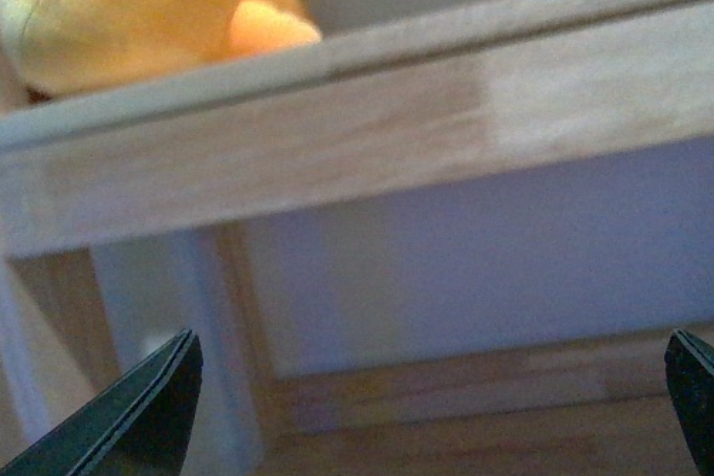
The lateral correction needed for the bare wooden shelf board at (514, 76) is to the right.
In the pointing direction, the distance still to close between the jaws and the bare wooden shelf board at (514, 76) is 15.4 centimetres.
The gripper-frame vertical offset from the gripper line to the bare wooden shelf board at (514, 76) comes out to 0.7 centimetres up.
